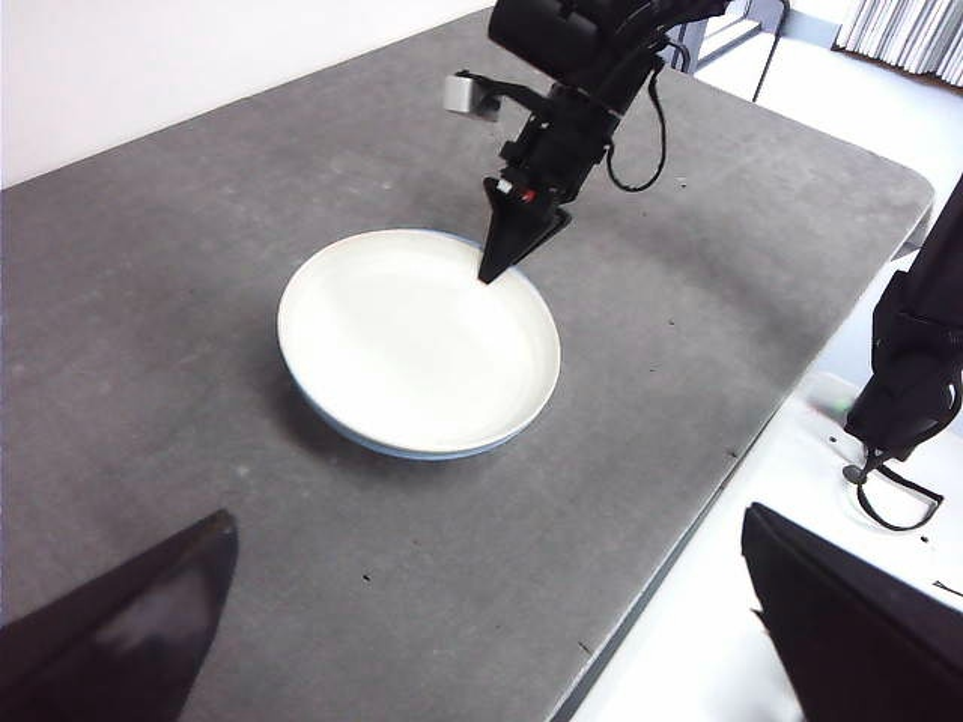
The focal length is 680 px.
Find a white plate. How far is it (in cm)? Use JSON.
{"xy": [426, 361], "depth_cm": 54.6}
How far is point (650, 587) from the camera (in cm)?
50.0
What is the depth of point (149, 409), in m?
0.57
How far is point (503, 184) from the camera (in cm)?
53.3
